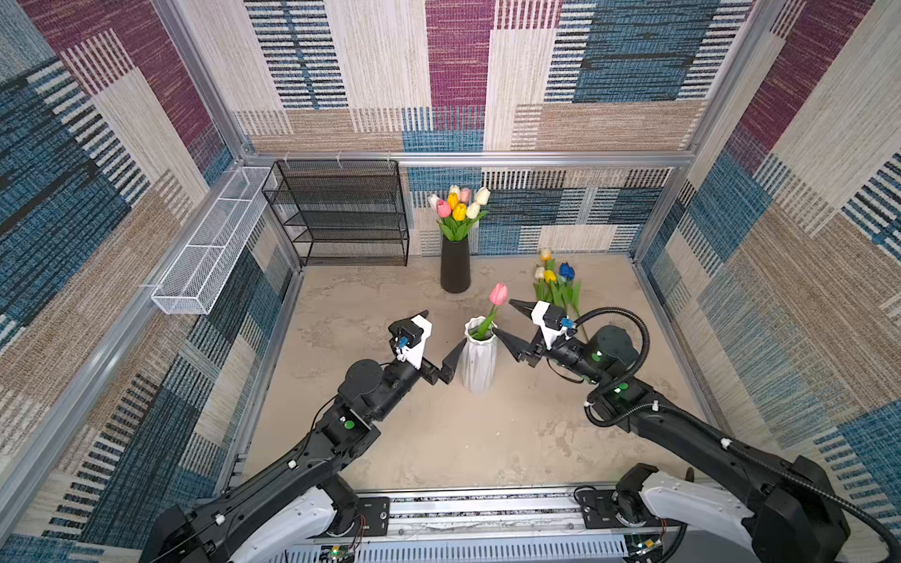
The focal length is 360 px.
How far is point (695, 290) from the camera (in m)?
1.002
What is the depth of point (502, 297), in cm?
73.6
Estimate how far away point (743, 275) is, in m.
0.830
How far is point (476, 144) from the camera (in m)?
0.968
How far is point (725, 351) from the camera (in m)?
0.891
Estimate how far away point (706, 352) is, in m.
0.959
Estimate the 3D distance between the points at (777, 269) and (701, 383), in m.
0.386
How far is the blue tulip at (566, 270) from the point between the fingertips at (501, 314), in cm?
53.6
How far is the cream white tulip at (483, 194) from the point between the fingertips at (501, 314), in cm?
38.9
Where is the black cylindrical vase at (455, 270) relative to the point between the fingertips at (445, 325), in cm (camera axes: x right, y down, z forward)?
1.9, -13.1, 43.6
